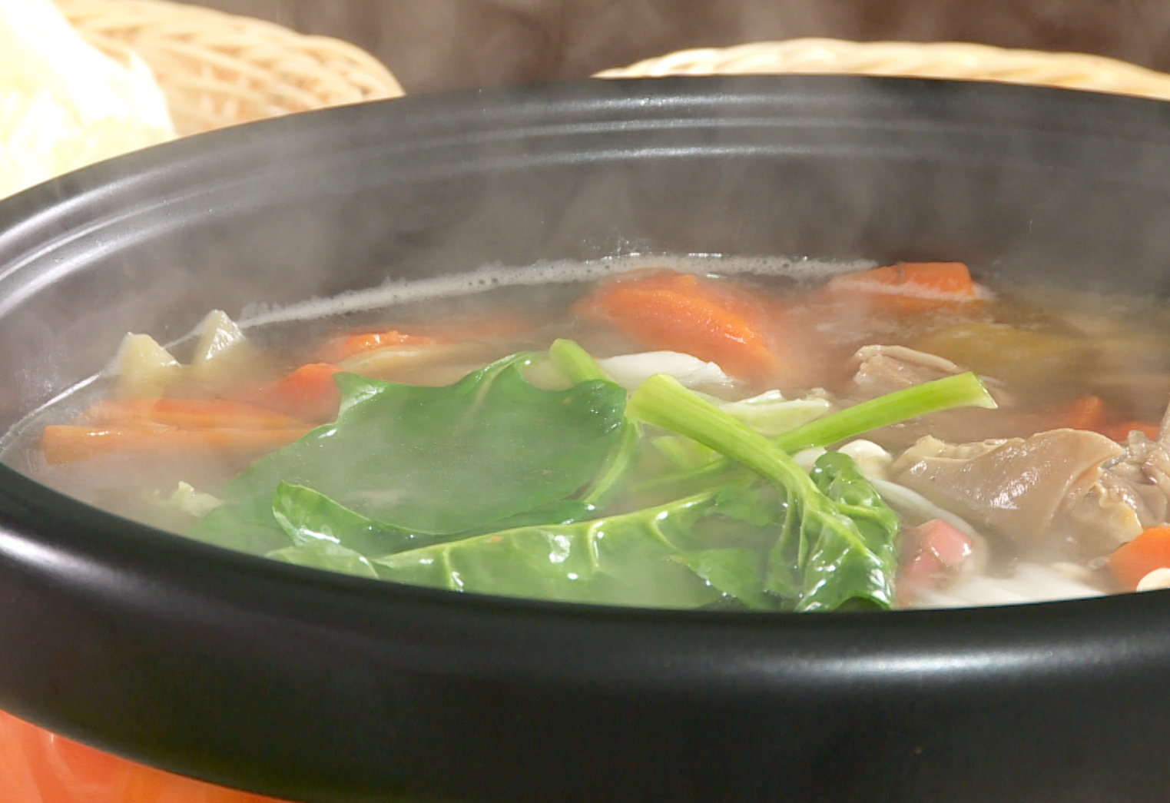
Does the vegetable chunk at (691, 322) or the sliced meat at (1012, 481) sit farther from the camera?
The vegetable chunk.
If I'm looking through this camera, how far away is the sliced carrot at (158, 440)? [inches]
15.6 in.
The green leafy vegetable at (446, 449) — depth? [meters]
0.374 m.
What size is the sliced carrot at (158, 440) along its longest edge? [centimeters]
5.6 cm.
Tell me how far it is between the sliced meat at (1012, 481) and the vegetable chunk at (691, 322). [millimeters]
101 mm.
